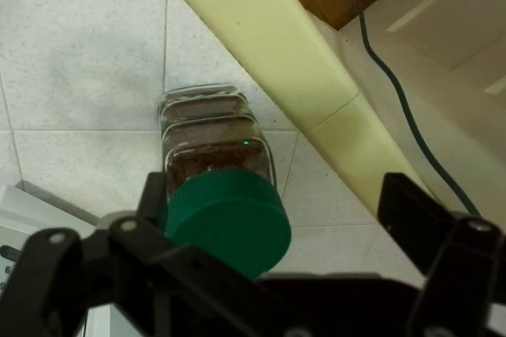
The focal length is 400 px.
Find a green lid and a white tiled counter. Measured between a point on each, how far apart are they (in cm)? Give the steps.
Green lid: at (230, 224), depth ≈ 19.7 cm
White tiled counter: at (80, 55), depth ≈ 25.8 cm
Offset across the image ≈ 13.4 cm
Depth offset = 25.8 − 19.7 = 6.1 cm
Total distance = √(offset across the image² + depth offset²) = √(13.4² + 6.1²) = 14.7 cm
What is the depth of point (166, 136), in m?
0.235
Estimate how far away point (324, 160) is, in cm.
33.2
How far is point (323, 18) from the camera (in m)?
1.170
